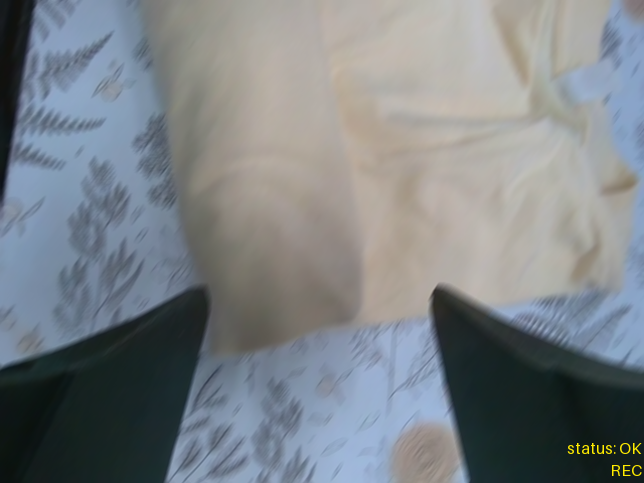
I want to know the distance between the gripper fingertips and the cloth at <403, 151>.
about 4.1 inches
